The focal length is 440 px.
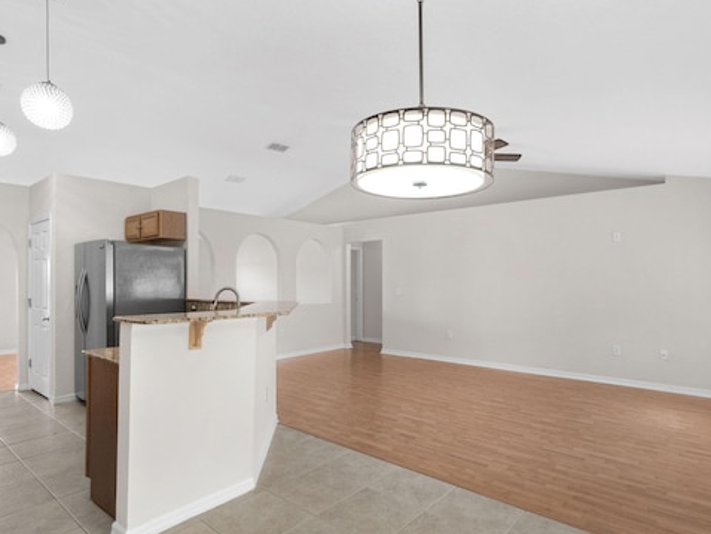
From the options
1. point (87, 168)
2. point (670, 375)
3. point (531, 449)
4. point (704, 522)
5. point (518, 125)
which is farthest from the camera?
point (87, 168)

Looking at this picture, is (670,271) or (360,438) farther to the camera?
(670,271)

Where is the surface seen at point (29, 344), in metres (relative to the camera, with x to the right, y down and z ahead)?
(-3.74, 0.90, 5.08)

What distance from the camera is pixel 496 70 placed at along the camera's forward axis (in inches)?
112

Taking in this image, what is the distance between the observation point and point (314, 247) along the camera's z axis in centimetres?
841

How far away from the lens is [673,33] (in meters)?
2.05

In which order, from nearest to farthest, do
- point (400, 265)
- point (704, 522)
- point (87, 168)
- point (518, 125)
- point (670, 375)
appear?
point (704, 522) < point (518, 125) < point (670, 375) < point (87, 168) < point (400, 265)

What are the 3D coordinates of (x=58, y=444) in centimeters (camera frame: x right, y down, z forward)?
(-229, 138, 337)

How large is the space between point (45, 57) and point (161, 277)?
82.8 inches

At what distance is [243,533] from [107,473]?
0.81 m

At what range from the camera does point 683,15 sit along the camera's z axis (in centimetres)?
191

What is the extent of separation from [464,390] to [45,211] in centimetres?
510

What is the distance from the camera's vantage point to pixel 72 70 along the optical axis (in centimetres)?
380

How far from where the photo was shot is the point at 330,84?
3751mm

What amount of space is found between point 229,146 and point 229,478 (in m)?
4.43

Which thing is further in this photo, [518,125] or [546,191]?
[546,191]

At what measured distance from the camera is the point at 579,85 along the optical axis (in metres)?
2.84

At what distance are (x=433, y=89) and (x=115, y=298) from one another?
3507mm

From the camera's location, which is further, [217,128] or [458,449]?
[217,128]

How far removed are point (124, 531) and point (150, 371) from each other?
0.77 meters

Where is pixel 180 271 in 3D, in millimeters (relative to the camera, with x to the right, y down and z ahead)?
(-1913, 61, 4853)

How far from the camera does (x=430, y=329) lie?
712 cm

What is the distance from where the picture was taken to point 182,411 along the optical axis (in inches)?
90.3
